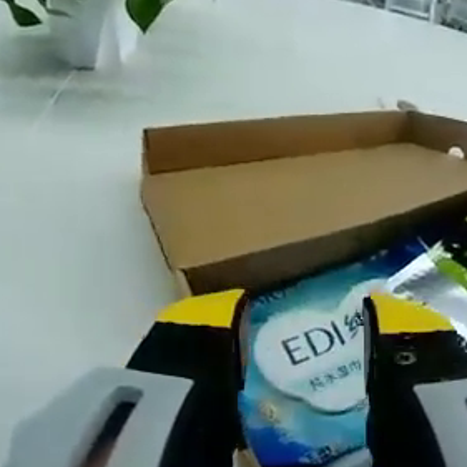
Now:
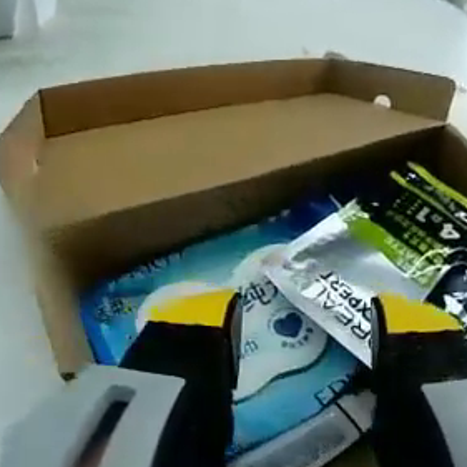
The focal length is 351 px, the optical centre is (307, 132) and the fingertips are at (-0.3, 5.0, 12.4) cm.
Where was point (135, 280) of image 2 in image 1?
[254, 308]
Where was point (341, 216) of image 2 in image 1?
[429, 256]
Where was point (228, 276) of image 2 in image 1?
[336, 306]
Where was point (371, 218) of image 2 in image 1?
[453, 258]
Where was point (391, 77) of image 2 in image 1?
[463, 130]
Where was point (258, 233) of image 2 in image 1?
[361, 269]
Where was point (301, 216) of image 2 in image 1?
[397, 256]
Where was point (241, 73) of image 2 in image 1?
[332, 124]
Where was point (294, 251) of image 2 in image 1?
[393, 285]
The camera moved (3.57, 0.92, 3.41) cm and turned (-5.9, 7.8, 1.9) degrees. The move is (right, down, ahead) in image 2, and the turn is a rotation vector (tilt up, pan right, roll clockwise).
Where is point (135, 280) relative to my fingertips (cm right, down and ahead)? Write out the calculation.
Same point in image 1: (254, 308)
Lens distortion: too large to triangulate
Estimated depth ≈ 15.8 cm
Right of the camera ≈ -9.1 cm
Down from the camera ≈ 7.8 cm
From the fingertips = (right, down, depth) − fingertips = (-9.1, 7.8, 15.8) − (-0.3, 5.0, 12.4) = (-8.8, 2.8, 3.4) cm
Between the fingers? no
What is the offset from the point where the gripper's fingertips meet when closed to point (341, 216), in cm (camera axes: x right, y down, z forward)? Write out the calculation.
Same point in image 1: (429, 256)
Lens distortion: too large to triangulate
Estimated depth ≈ 21.3 cm
Right of the camera = (x − centre x) × depth / focal length = (341 − 307) × 21.3 / 351 = 2.1 cm
Down from the camera = (y − centre y) × depth / focal length = (216 − 132) × 21.3 / 351 = 5.1 cm
From the fingertips = (right, down, depth) − fingertips = (2.1, 5.1, 21.3) − (-0.3, 5.0, 12.4) = (2.4, 0.1, 8.9) cm
Between the fingers? no
